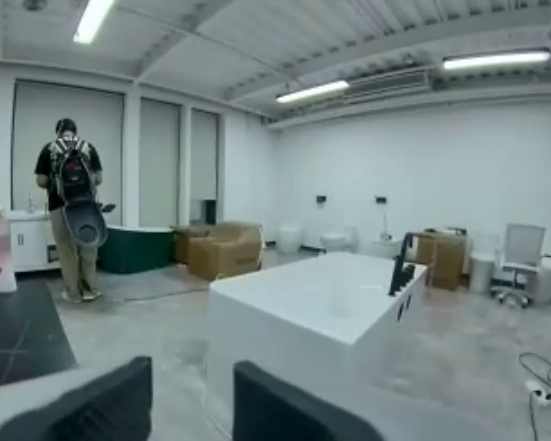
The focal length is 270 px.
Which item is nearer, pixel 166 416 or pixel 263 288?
pixel 166 416

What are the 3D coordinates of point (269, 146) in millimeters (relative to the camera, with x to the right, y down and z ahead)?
(-102, -1604, 5966)

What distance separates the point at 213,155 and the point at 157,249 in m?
2.231

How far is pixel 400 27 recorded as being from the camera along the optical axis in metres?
2.757

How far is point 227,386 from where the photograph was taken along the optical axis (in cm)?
118.0

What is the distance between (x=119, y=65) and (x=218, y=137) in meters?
2.245

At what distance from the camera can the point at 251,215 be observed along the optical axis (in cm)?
562.4

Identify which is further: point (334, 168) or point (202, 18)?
point (334, 168)

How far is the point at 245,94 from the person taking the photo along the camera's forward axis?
436.4 cm

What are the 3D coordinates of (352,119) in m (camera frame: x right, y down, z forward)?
(1.419, -1.782, 4.939)

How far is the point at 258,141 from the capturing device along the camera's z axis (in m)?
5.680

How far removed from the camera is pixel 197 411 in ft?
3.632

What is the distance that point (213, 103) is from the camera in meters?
4.688

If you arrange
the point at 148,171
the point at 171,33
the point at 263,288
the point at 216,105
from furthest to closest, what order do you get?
the point at 216,105, the point at 148,171, the point at 171,33, the point at 263,288

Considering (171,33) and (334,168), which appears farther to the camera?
(334,168)

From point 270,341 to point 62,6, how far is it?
328.1cm

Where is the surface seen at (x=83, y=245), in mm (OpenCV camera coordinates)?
(-1550, 209, 1860)

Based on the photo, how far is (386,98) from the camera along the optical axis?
4153 millimetres

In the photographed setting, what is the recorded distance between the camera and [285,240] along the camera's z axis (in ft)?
17.596

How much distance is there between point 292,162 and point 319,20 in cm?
325.4

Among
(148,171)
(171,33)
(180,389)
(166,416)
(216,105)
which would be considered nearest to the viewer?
(166,416)

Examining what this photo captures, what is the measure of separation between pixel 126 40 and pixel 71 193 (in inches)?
84.30

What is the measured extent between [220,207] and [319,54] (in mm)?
3023
